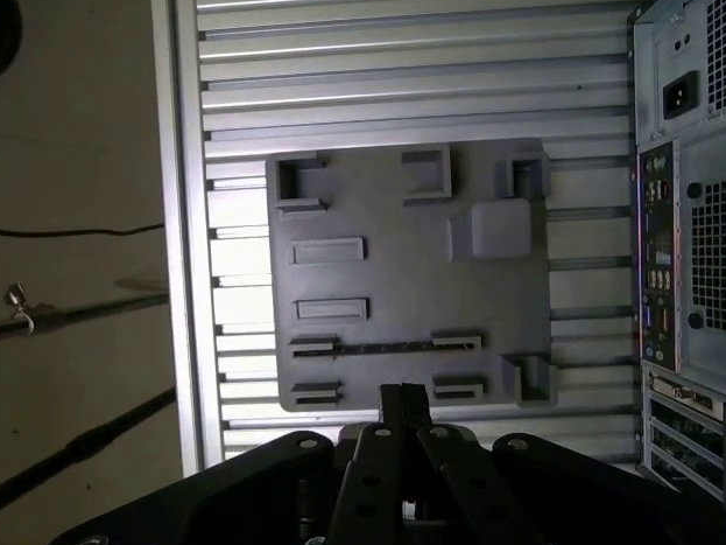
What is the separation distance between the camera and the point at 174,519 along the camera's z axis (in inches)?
3.11

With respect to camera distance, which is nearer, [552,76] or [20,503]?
[552,76]

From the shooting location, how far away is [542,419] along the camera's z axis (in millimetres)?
368

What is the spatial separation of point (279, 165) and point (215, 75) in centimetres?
11.0

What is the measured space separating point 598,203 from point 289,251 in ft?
0.80

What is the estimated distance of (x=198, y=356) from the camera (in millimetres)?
383

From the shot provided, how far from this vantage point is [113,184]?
3.842 feet

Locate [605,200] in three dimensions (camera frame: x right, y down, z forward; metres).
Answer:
(0.190, -0.057, 0.358)

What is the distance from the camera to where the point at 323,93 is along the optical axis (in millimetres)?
366

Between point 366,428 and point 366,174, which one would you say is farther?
point 366,174

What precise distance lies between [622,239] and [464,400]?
0.18 m

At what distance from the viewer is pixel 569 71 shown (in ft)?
1.16

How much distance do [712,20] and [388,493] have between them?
349 millimetres

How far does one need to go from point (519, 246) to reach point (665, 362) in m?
0.18

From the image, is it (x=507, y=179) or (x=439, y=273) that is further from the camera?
(x=439, y=273)

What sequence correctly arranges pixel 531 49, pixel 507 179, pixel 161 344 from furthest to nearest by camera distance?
pixel 161 344
pixel 531 49
pixel 507 179

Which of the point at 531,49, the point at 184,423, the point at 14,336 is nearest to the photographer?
the point at 531,49

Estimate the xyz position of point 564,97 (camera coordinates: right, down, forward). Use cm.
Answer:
(15.7, -13.6, 35.6)

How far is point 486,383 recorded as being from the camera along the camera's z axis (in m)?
0.36

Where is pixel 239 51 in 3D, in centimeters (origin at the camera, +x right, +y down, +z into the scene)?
(-9.9, -17.6, 36.9)

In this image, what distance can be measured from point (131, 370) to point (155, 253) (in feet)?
1.01

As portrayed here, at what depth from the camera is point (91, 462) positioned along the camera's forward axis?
1.20 metres

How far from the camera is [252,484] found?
3.74 inches
